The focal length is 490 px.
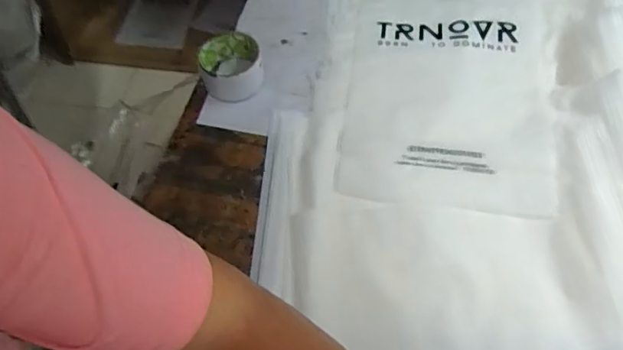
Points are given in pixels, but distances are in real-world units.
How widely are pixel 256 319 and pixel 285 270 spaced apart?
7.95 inches

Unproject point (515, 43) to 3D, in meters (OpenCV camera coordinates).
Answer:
(0.279, -0.179, 0.663)

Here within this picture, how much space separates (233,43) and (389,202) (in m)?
0.299

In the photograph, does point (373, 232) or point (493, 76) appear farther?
point (493, 76)

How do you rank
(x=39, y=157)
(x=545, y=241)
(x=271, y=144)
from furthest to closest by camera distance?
1. (x=271, y=144)
2. (x=545, y=241)
3. (x=39, y=157)

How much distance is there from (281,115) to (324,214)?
5.95 inches

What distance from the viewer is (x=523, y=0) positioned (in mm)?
694

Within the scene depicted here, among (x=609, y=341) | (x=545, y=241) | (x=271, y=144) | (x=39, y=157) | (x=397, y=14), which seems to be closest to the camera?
(x=39, y=157)

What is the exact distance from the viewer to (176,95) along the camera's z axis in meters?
0.750

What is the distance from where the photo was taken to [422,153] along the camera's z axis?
1.904ft

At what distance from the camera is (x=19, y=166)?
24.0cm

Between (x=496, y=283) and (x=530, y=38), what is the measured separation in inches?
14.05

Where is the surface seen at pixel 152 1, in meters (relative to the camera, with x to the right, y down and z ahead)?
(-0.609, -0.665, 1.860)

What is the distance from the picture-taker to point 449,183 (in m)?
0.568

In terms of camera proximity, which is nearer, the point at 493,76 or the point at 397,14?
the point at 493,76

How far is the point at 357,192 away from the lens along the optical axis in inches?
22.08

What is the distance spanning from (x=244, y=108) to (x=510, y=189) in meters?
0.341

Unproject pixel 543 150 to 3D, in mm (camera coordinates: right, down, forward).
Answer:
(275, -30, 576)

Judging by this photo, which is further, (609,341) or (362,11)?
(362,11)

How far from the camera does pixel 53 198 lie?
0.251 m

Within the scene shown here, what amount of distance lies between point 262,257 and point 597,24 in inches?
21.86

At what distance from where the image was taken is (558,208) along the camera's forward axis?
0.545 metres

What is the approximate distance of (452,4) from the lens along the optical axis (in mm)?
703
